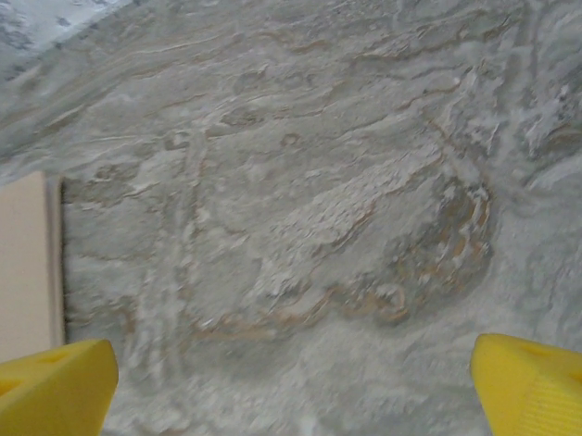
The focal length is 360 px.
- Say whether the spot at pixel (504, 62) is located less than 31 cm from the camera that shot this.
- yep
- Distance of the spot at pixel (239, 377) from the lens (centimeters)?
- About 22.1 cm from the camera.
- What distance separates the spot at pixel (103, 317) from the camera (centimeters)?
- The depth is 26.8 cm.
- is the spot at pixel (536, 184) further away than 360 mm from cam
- nope
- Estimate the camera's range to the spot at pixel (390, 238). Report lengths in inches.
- Roughly 8.8 in from the viewpoint.
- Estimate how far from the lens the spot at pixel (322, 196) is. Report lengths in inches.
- It's about 9.8 in away.
